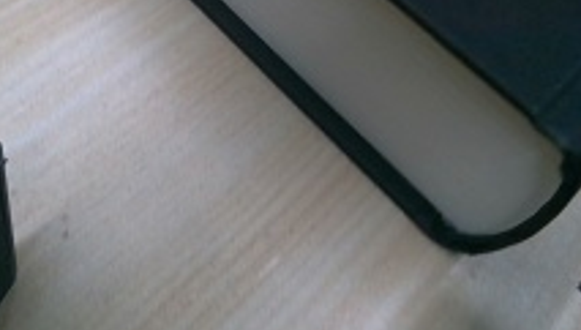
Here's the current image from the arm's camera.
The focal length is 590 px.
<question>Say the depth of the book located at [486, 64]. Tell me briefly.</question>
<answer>In camera coordinates, the book located at [486, 64] has a depth of 8.4 centimetres.</answer>
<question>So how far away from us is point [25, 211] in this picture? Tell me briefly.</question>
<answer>The camera sees point [25, 211] at a depth of 10.1 centimetres.</answer>
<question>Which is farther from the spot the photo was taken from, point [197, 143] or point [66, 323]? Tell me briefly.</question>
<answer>Between point [197, 143] and point [66, 323], the object deeper in the scene is point [197, 143].</answer>
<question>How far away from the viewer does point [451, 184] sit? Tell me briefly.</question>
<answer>The estimated depth of point [451, 184] from the camera is 11.2 centimetres.</answer>
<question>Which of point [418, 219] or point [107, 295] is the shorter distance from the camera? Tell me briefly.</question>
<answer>Between point [107, 295] and point [418, 219], the nearer to the camera turns out to be point [107, 295].</answer>
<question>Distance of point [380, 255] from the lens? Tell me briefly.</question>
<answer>Looking through the camera, point [380, 255] is about 11.3 centimetres away.</answer>
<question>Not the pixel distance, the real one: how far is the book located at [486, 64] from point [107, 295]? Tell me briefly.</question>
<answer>The actual distance between the book located at [486, 64] and point [107, 295] is close to 6.9 centimetres.</answer>
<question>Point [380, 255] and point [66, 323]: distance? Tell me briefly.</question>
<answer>In the real scene, point [380, 255] and point [66, 323] are separated by 5.7 centimetres, point to point.</answer>
